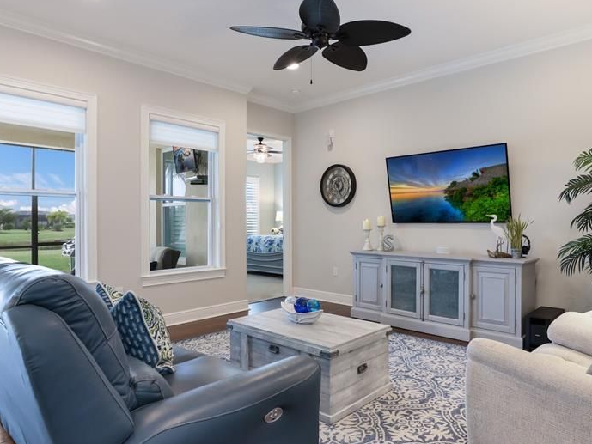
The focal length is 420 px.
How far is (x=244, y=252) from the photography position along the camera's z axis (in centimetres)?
538

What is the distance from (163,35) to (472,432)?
155 inches

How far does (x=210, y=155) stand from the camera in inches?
202

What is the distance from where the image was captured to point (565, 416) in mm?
1364

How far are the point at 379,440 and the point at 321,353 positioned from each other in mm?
529

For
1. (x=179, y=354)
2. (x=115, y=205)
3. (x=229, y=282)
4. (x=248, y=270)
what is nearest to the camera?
(x=179, y=354)

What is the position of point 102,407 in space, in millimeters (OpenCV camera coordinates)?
(-495, 479, 1093)

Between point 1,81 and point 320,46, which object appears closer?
point 320,46

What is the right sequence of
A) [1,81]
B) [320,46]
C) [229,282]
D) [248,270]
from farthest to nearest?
[248,270] → [229,282] → [1,81] → [320,46]

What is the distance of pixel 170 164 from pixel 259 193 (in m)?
6.17

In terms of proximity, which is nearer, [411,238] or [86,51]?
[86,51]

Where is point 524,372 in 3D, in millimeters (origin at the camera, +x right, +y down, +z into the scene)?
(845, 555, 1468)

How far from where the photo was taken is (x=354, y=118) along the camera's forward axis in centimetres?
551

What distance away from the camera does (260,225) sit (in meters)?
11.0

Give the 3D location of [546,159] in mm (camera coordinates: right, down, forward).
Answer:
(2405, -601, 3860)

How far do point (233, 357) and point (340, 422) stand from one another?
2.92 feet

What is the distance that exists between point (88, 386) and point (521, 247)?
3.77m

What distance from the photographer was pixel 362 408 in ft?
8.11

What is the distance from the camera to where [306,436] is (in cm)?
153

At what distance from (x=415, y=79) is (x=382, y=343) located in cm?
337

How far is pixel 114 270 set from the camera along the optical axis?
423 cm

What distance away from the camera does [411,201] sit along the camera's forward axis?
15.9ft

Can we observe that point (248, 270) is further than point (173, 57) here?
Yes
